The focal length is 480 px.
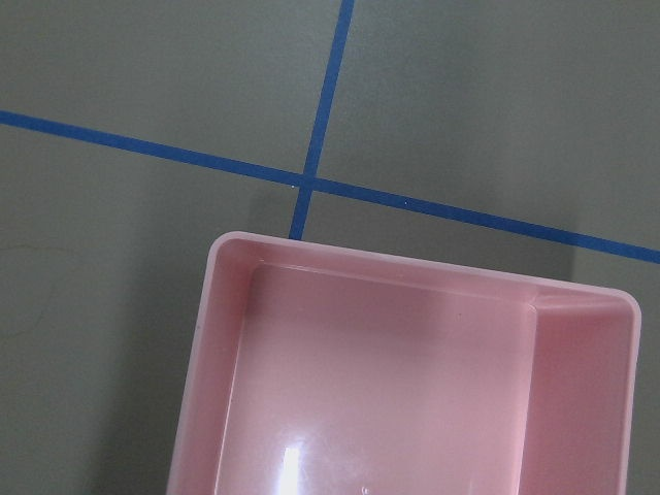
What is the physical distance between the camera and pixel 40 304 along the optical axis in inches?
14.08

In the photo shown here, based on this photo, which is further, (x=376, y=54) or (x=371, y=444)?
(x=376, y=54)

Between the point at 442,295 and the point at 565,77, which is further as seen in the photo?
the point at 565,77

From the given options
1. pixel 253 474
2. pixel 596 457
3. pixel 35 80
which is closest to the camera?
pixel 596 457

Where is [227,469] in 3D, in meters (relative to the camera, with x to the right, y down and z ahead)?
(-0.075, 0.161, 0.342)

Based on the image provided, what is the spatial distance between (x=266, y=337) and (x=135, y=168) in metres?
0.17

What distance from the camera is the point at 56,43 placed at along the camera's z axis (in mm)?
376

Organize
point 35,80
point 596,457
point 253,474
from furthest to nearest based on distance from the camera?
point 35,80 > point 253,474 > point 596,457

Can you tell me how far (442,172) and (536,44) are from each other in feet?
0.44

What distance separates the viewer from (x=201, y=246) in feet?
1.20

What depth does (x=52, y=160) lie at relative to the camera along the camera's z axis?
0.37 metres

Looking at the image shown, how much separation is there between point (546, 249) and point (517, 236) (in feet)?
0.08

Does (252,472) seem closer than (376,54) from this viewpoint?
Yes

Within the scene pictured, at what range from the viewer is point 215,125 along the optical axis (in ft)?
1.23

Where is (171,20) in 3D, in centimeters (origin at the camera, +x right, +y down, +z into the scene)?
(-12.8, -18.1, 38.1)

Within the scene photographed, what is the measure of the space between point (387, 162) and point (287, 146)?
0.261 feet

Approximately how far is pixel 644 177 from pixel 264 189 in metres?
0.30

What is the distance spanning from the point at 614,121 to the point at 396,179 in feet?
0.61

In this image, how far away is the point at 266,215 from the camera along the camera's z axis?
0.37 m

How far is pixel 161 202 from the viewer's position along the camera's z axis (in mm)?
367

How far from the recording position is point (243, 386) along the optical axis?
0.35 m

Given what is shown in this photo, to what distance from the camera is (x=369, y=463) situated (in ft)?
1.14

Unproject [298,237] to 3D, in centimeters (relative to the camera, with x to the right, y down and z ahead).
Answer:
(-2.5, -0.6, 36.8)
